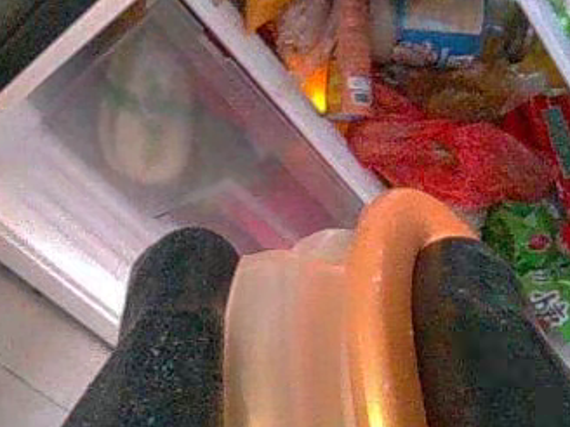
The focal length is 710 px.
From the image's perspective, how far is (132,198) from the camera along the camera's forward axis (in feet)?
2.60

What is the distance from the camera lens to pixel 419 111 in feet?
2.17

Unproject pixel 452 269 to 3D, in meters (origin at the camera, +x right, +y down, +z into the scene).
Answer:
(0.020, 0.007, 0.084)

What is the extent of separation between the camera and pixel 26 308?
2.472ft

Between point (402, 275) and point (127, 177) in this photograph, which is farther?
point (127, 177)

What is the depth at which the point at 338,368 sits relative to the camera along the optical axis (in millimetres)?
78

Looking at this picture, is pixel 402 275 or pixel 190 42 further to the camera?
pixel 190 42

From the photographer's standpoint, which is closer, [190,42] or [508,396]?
[508,396]

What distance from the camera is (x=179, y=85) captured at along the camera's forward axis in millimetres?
673

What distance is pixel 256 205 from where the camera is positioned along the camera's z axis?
75.9cm

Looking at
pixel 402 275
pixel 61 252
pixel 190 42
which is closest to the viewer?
pixel 402 275

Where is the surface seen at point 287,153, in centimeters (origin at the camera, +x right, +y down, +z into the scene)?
(0.1, -5.7, 68.3)

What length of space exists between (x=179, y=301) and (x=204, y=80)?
58.7 cm

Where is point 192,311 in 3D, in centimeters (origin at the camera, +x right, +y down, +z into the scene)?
(-1.1, 1.1, 8.0)

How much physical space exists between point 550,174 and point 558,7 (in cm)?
17.9

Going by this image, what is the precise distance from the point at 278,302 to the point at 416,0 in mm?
591

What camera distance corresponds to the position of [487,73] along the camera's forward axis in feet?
2.18

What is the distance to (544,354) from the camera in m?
0.07

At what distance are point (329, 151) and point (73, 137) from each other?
28.5 centimetres

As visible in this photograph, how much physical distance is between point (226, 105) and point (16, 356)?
0.35 metres

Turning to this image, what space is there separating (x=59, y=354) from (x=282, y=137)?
1.140 feet

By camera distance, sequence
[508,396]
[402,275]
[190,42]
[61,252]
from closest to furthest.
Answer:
1. [508,396]
2. [402,275]
3. [190,42]
4. [61,252]

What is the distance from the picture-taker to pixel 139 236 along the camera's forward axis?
2.613 ft
